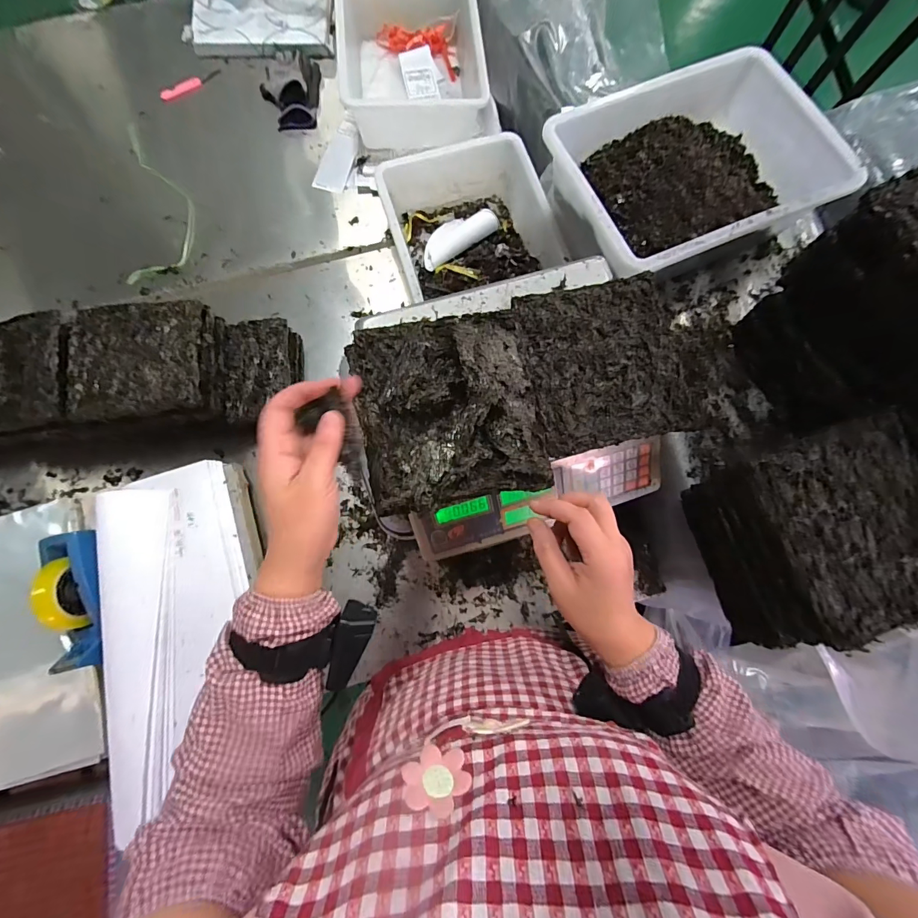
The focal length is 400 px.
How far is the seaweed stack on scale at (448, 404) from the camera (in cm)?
41.5
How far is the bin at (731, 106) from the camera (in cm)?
59.7
